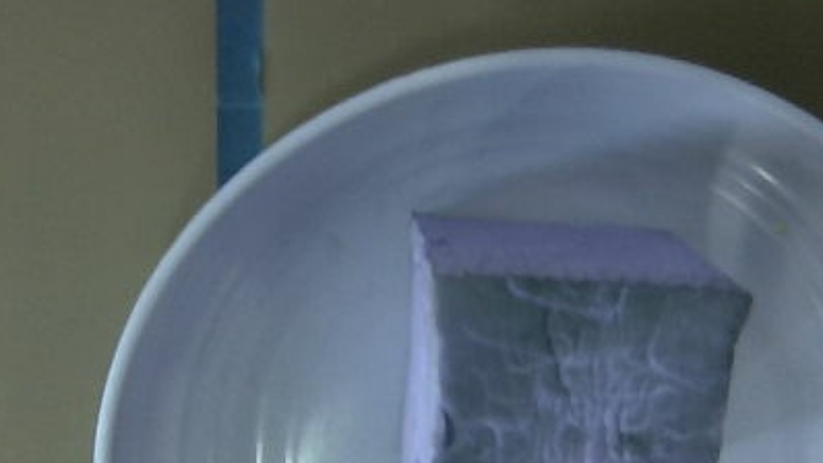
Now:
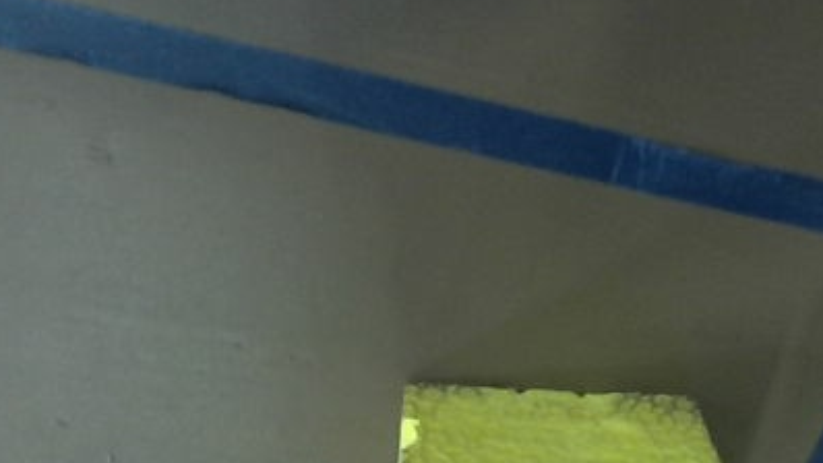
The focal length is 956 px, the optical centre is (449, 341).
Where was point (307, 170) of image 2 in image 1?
out of view
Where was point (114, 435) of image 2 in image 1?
out of view
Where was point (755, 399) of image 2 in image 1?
out of view
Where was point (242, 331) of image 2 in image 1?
out of view
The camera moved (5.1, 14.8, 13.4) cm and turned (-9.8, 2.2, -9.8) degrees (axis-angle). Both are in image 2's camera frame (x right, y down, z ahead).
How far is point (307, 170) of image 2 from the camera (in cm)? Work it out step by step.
Same point in image 1: out of view, so can't triangulate
Depth by eye ≈ 17.5 cm
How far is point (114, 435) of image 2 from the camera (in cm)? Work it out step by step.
Same point in image 1: out of view, so can't triangulate
Depth by eye ≈ 20.0 cm
